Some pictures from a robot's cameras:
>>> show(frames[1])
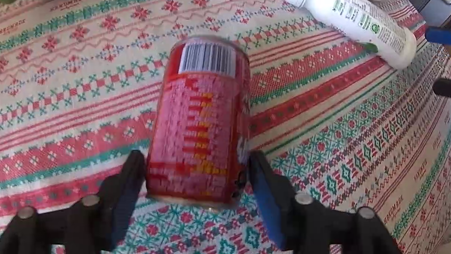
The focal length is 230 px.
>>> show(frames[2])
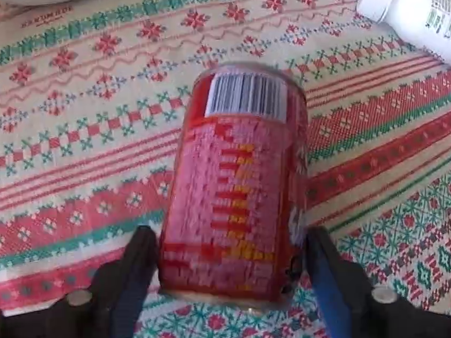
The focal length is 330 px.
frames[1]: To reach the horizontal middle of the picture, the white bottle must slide left.
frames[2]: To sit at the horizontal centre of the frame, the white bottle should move left.
